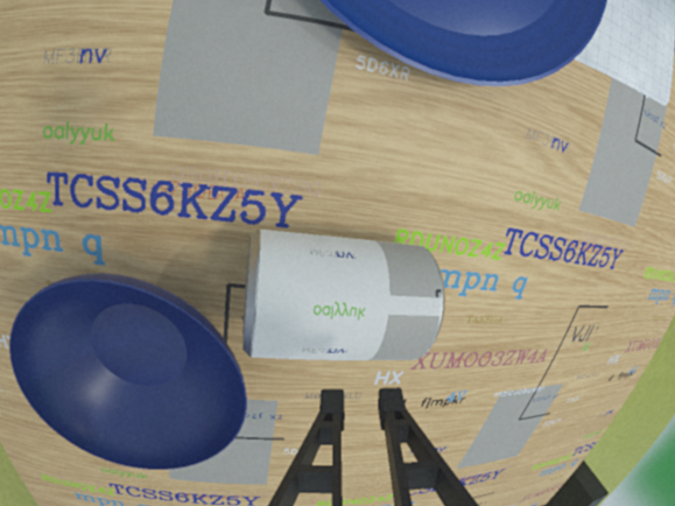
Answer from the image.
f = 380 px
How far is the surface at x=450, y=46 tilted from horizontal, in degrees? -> About 24 deg.
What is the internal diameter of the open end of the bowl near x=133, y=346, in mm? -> About 165 mm.
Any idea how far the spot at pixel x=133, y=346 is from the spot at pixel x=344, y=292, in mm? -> About 172 mm.
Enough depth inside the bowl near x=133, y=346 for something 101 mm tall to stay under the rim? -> No.
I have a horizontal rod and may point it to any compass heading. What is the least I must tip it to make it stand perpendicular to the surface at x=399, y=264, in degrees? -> About 26 deg.
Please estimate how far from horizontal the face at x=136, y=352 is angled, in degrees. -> About 0 deg.
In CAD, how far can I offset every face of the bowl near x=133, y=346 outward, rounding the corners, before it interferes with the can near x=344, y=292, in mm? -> About 7 mm.
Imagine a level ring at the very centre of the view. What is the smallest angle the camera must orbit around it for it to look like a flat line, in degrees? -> About 64 deg.
